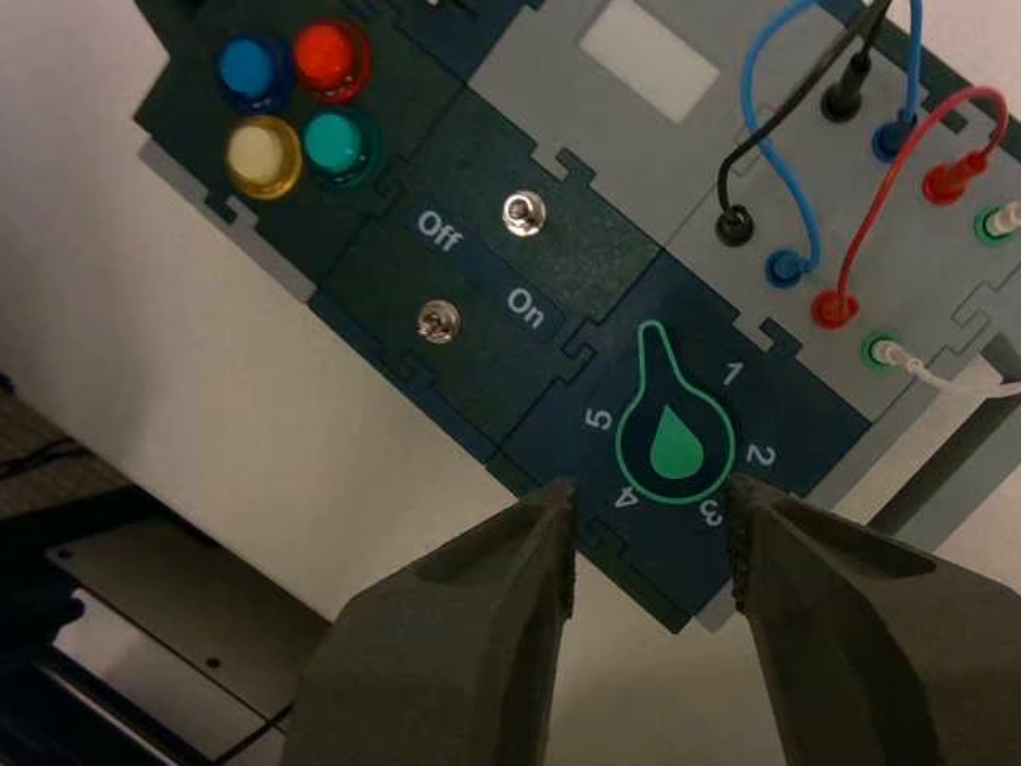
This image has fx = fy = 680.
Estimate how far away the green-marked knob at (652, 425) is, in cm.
23.3
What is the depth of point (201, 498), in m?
0.393
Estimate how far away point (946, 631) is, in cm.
7.3
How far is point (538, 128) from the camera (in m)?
0.256
